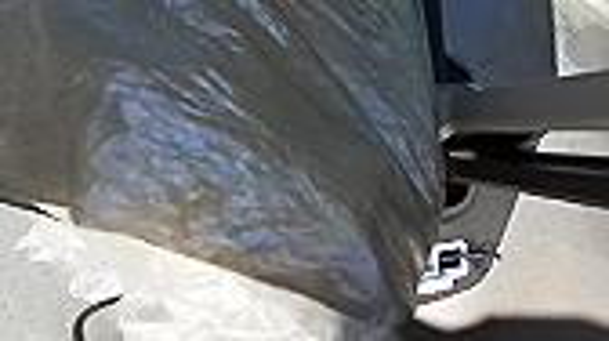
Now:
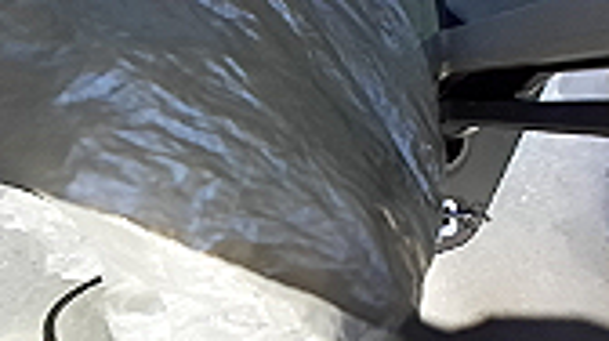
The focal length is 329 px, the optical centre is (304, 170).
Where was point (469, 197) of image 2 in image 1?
[480, 237]
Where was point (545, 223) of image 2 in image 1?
[555, 253]
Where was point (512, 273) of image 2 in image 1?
[526, 307]
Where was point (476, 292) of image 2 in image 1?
hidden
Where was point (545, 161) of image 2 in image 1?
hidden
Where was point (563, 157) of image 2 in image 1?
hidden
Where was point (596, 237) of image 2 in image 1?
out of view
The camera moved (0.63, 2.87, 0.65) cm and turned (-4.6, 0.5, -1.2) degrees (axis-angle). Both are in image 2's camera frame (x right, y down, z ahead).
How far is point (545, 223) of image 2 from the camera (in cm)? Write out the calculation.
Same point in image 1: (555, 253)
Lens distortion: small
With the camera's turn undone = (555, 253) rotated by (4.6, -0.5, 1.2) degrees = (545, 230)
Disparity in y = 230 − 223 = 7 px, too small to triangulate
Estimated depth ≈ 114.2 cm
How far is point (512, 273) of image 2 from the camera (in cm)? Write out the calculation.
Same point in image 1: (526, 307)
Lens distortion: small
With the camera's turn undone = (526, 307) rotated by (4.6, -0.5, 1.2) degrees = (513, 281)
Disparity in y = 281 − 273 = 8 px, too small to triangulate
Estimated depth ≈ 113.1 cm
